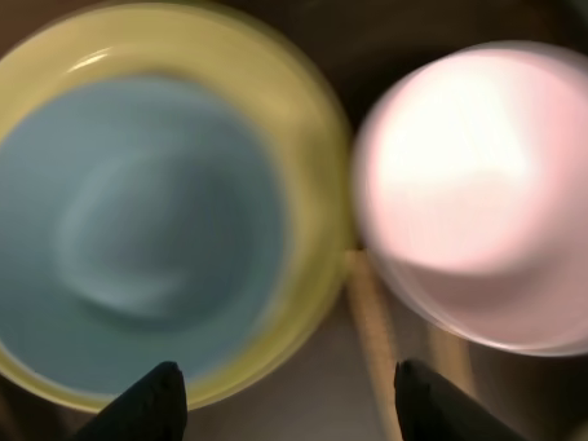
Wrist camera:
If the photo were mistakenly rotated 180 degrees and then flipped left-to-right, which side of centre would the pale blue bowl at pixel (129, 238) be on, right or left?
left

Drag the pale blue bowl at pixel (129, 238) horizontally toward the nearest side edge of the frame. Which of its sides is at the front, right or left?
left

